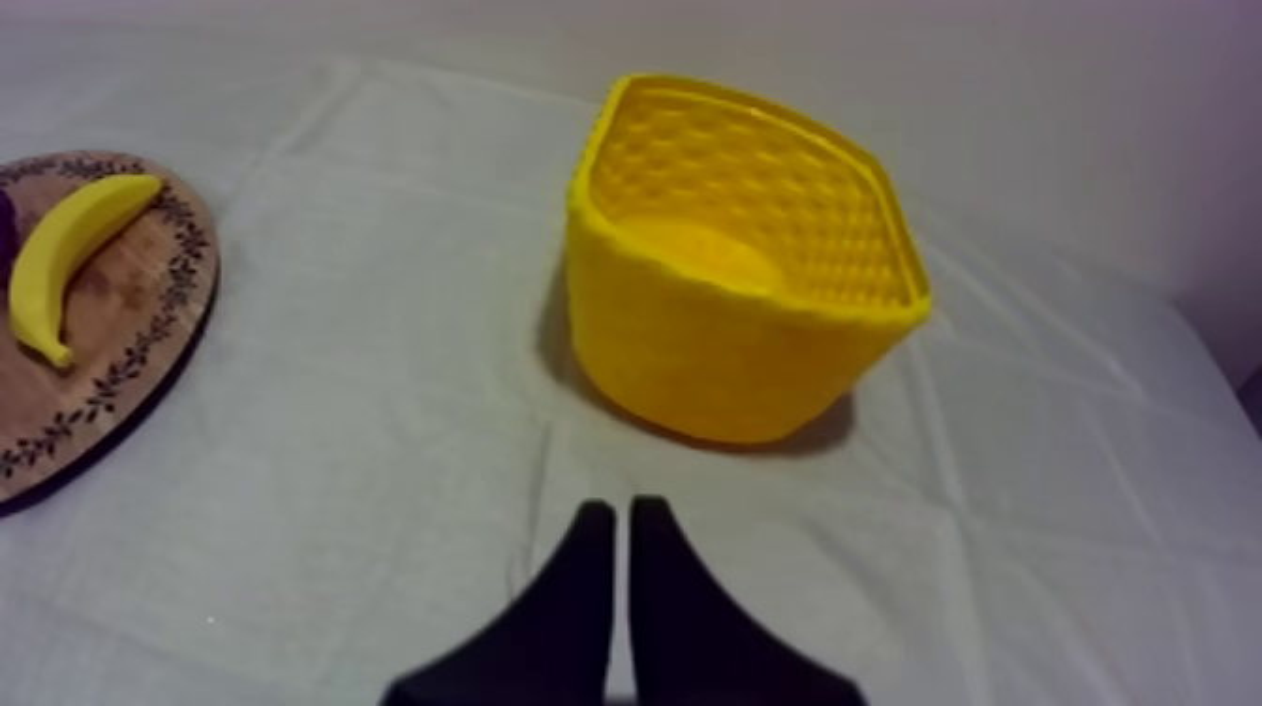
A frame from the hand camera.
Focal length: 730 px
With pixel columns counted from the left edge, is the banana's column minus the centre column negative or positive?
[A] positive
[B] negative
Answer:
[B]
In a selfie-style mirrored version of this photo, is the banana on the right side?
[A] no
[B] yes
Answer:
[B]
